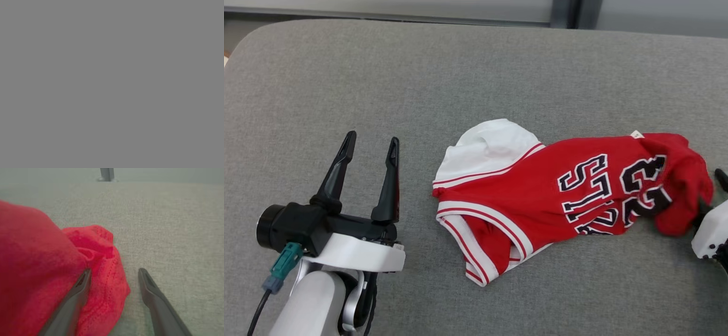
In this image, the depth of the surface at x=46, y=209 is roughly 18.7 cm.
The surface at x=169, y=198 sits 18.0 cm from the camera.
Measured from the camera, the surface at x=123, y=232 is 14.0 cm away.
